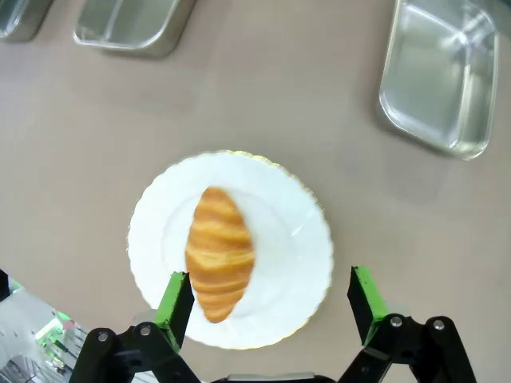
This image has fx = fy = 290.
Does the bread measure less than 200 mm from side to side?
yes

